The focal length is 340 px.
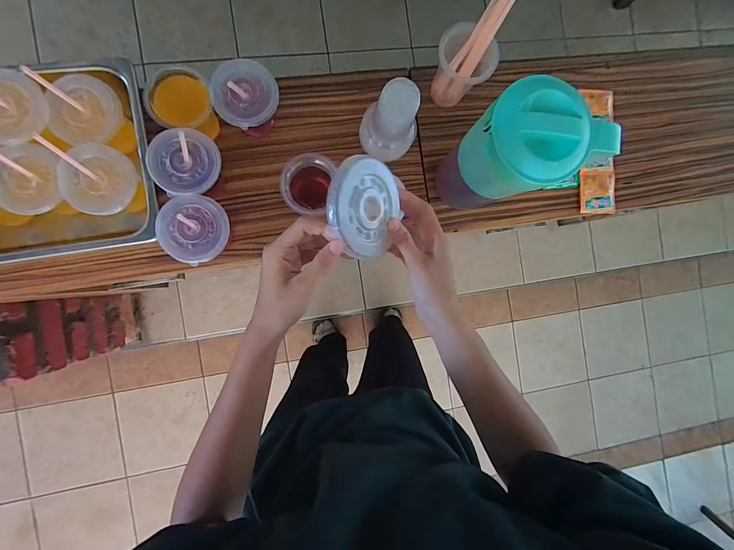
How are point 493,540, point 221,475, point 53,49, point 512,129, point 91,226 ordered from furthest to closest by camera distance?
point 53,49 → point 91,226 → point 512,129 → point 221,475 → point 493,540

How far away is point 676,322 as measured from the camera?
57.56 inches

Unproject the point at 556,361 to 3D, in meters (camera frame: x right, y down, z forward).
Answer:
(0.752, 0.343, 1.363)

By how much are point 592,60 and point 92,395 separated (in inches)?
64.21

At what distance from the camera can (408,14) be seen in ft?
3.97

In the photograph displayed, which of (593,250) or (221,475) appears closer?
(221,475)

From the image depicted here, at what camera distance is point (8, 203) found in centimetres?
43.8

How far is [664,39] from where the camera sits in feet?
3.95

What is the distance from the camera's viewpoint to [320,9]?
1.16 metres

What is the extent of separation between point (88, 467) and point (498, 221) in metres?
1.46

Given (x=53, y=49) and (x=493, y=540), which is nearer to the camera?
(x=493, y=540)

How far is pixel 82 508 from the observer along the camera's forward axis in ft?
3.66

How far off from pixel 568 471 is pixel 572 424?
1.37m

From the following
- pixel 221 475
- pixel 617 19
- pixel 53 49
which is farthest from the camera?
pixel 617 19

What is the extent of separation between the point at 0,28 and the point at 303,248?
4.790ft

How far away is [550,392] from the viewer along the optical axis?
139.4 cm

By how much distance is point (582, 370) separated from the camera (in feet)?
4.53

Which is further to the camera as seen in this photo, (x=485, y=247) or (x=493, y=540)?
(x=485, y=247)

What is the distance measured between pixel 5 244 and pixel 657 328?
6.627ft

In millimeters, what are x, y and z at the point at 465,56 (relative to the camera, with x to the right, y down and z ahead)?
(152, -337, 530)

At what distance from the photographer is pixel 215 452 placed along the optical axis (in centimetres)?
31.5

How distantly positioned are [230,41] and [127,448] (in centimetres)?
141.1

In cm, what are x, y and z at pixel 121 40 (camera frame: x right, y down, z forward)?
(-77.6, -74.1, 108.4)
